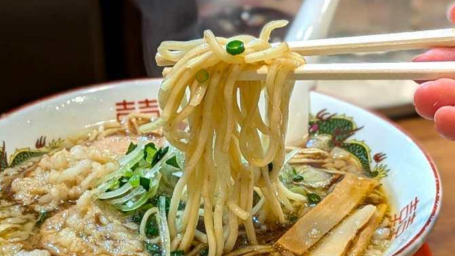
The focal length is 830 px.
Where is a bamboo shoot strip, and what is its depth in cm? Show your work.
Pixel: (327, 214)
Opposite edges: (286, 249), (367, 177)
Apparent span = √((367 - 286)² + (249 - 177)²) = 108 px
Physical span ≈ 4.8 cm
Depth = focal length × physical span / apparent span = 830 × 4.8 / 108 = 36.9 cm
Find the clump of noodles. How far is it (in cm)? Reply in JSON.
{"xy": [225, 136], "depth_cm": 33.6}
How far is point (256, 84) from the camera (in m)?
0.335
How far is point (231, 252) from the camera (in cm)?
34.9
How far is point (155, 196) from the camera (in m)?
0.376
